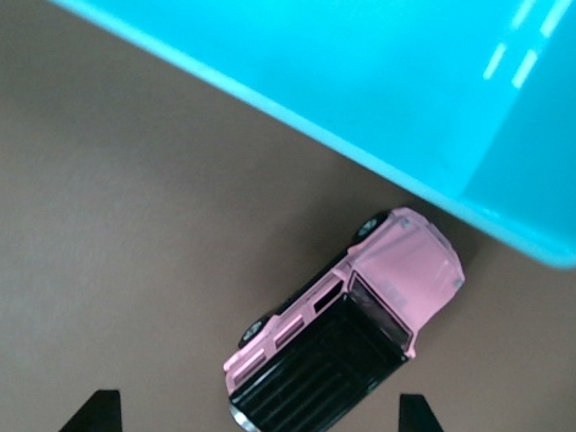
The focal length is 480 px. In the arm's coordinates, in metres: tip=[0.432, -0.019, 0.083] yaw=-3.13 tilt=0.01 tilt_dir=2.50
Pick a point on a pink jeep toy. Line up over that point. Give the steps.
Pink jeep toy: pixel (312, 357)
Where the gripper would land: (269, 343)
Error right in the picture ≈ 0.019 m
Error up in the picture ≈ -0.003 m
Picture right, in the arm's axes = (cos(yaw), sin(yaw)) = (cos(-3.13), sin(-3.13)) = (-1.000, -0.012)
Picture up, in the arm's axes = (-sin(yaw), cos(yaw)) = (0.012, -1.000)
Move = error right × picture right + error up × picture up = 0.019 × (-1.000, -0.012) + (-0.003) × (0.012, -1.000) = (-0.019, 0.003) m
Target = tip + move = (0.432, -0.019) + (-0.019, 0.003) = (0.413, -0.016) m
Length of the move = √((-0.019)² + 0.003²) = 0.019 m
Lined up already (within 0.02 m)? 0.019 < 0.02, so yes
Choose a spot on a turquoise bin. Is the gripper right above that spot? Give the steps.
Turquoise bin: pixel (500, 72)
Where the gripper would land: (269, 343)
Error right in the picture ≈ 0.118 m
Error up in the picture ≈ 0.129 m
Picture right, in the arm's axes = (cos(yaw), sin(yaw)) = (cos(-3.13), sin(-3.13)) = (-1.000, -0.012)
Picture up, in the arm's axes = (-sin(yaw), cos(yaw)) = (0.012, -1.000)
Move = error right × picture right + error up × picture up = 0.118 × (-1.000, -0.012) + 0.129 × (0.012, -1.000) = (-0.116, -0.130) m
Target = tip + move = (0.432, -0.019) + (-0.116, -0.130) = (0.316, -0.149) m
Length of the move = √((-0.116)² + (-0.130)²) = 0.174 m
Lined up (within 0.02 m)? 0.174 ≥ 0.02, so no
